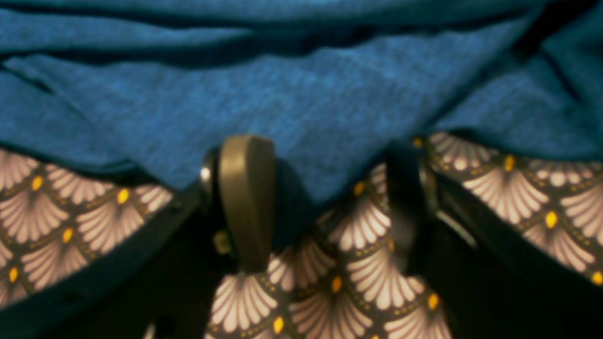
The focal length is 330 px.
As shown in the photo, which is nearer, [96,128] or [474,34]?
[474,34]

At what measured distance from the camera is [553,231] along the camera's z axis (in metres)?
0.12

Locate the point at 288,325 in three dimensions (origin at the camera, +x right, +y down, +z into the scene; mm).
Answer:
(-5, 61, 124)

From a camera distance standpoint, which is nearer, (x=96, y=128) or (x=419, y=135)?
(x=419, y=135)

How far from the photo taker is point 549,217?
117 millimetres

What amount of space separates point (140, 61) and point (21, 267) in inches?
4.02

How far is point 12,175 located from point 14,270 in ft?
0.14

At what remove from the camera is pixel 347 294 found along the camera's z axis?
123 mm

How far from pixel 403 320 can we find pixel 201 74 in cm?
12.9

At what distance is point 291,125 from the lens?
5.02 inches

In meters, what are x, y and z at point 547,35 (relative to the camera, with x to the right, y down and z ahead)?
(0.097, -0.053, 0.122)

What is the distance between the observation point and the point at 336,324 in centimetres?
12.2

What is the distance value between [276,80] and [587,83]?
0.12m

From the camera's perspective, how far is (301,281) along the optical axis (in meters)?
0.13

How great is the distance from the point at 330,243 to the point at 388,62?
0.247 feet

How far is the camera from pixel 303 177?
4.81 inches

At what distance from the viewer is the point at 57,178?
150mm

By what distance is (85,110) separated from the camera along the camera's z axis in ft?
0.47

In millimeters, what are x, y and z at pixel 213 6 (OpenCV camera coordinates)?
(-35, -66, 138)

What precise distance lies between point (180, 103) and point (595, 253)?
0.573 ft

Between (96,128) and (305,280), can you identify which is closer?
(305,280)
